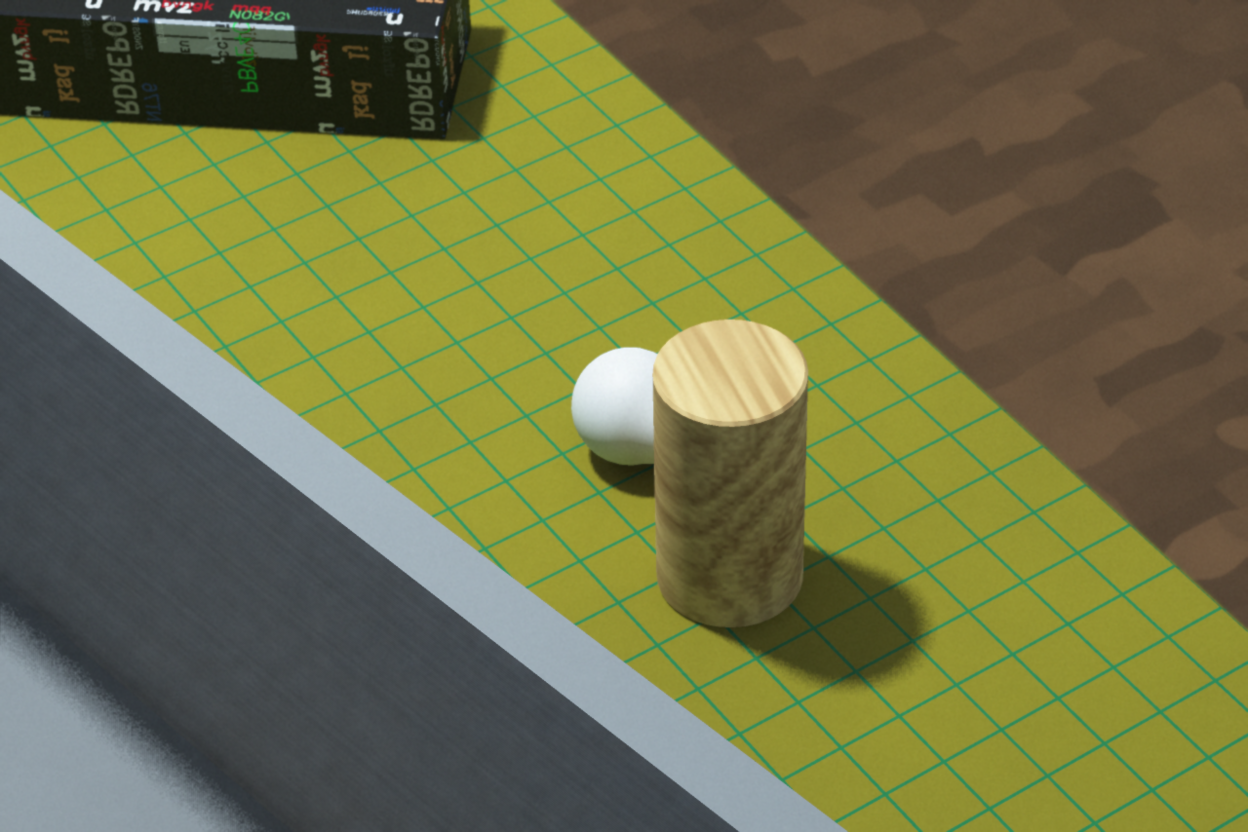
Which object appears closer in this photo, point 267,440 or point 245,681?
point 267,440

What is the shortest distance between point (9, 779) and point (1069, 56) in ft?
5.299

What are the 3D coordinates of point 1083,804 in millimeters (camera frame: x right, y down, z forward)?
(99, 84, 711)

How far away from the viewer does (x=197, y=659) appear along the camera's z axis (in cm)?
69.6

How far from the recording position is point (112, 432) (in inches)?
26.26

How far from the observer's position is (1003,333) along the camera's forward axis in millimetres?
2042

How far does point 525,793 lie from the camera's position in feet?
2.001

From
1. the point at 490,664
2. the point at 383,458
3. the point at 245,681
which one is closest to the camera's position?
the point at 490,664

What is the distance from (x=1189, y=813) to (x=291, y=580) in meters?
0.205

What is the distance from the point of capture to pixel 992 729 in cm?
72.7

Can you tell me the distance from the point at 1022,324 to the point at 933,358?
124.7 cm

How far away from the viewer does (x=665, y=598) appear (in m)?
0.755

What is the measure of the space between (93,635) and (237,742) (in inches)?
2.04

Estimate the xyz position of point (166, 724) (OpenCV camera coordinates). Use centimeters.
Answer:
(-10.1, 6.8, 72.9)

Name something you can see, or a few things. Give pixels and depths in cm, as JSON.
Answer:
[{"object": "cylinder", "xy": [729, 472], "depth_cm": 71.4}]

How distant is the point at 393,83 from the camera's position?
86.5 cm

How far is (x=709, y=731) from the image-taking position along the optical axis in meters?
0.571

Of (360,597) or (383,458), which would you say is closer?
(360,597)
